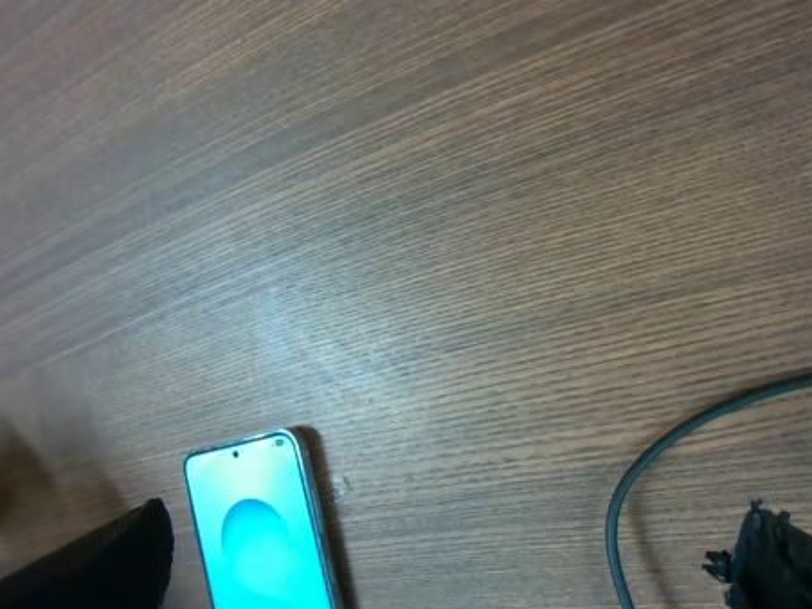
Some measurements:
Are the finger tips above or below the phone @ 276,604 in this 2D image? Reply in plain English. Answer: In the 2D image, the finger tips are above the phone @ 276,604.
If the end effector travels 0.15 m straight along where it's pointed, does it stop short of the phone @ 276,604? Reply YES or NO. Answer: NO
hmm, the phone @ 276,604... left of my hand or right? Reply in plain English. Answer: To line up with the phone @ 276,604, the gripper must shift left.
